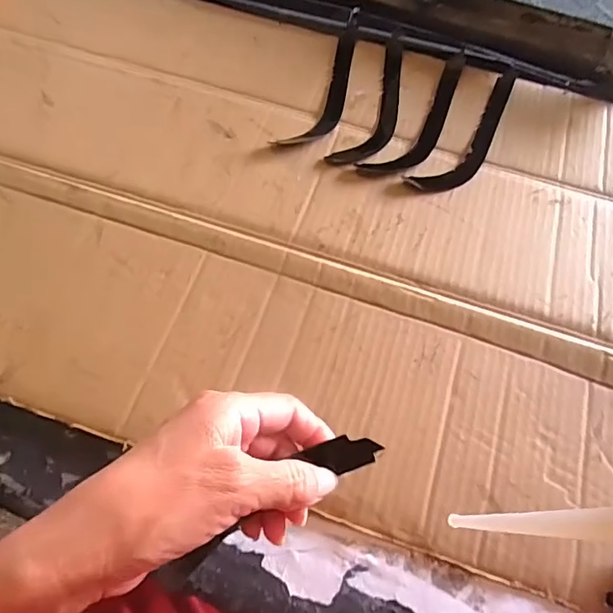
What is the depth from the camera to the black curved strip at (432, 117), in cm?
48.6
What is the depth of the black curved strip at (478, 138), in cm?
48.7
